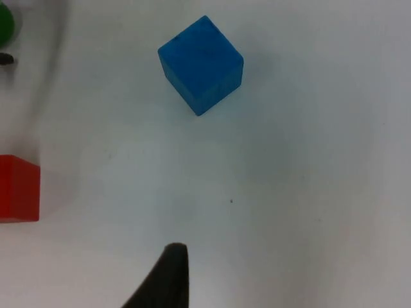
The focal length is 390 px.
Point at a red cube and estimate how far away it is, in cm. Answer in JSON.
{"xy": [19, 189], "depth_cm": 30.2}
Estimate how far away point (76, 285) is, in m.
0.321
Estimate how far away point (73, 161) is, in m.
0.345
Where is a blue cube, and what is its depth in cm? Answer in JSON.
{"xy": [200, 64], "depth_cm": 30.5}
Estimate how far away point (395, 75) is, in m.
0.353
